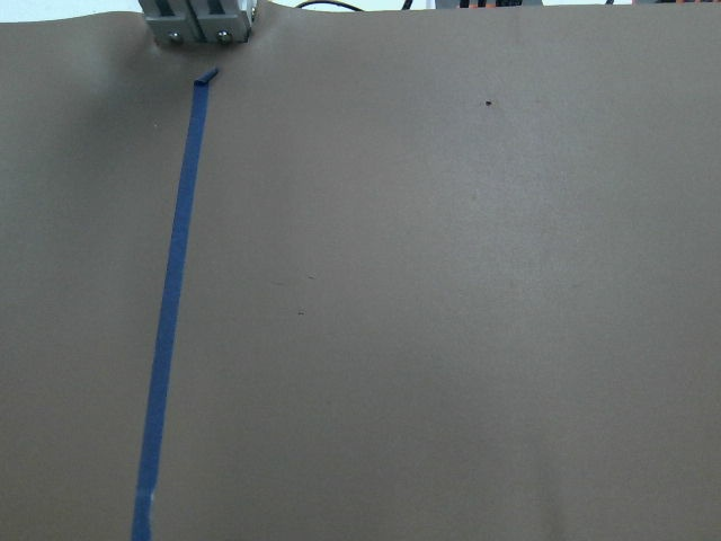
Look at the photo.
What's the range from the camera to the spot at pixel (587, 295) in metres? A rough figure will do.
0.28 m

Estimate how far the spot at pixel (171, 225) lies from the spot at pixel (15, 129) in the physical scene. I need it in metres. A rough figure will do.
0.14 m

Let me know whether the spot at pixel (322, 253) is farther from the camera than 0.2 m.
Yes

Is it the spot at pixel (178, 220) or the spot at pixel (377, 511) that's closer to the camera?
The spot at pixel (377, 511)

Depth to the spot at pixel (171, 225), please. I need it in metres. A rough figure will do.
0.31 m

